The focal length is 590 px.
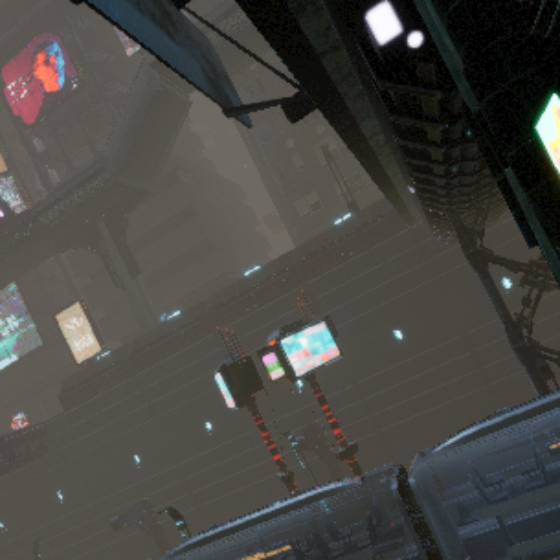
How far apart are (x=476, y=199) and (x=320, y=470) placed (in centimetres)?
2096

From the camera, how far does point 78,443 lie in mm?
36150

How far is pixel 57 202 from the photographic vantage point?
37.4 meters

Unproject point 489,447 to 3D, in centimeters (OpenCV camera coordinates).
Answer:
(1062, 863, 2963)

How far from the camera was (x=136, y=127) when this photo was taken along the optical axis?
36.2 metres

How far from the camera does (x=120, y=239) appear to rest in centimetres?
3960

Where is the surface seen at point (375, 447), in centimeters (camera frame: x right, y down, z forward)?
(511, 909, 3096)

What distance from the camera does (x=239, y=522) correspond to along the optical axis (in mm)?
15513

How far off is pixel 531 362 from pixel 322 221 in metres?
26.3

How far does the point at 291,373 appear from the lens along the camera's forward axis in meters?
18.7

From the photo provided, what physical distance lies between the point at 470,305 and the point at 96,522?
26.3m

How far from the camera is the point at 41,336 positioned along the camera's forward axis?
4903 centimetres

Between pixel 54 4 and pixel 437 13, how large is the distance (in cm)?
5161

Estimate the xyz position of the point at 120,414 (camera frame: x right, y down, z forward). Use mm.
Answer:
(-9958, 8420, 35220)

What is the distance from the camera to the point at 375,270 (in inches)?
1226

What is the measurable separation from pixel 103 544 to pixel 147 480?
19.1ft

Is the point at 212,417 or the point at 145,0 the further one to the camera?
the point at 212,417

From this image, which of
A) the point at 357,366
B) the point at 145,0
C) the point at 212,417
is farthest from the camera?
the point at 212,417

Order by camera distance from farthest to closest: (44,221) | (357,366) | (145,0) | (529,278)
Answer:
(44,221) → (357,366) → (529,278) → (145,0)

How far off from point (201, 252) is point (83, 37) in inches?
757

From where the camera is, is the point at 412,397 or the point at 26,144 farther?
the point at 26,144

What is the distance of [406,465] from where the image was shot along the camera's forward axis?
3071 cm

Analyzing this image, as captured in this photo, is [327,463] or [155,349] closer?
[327,463]
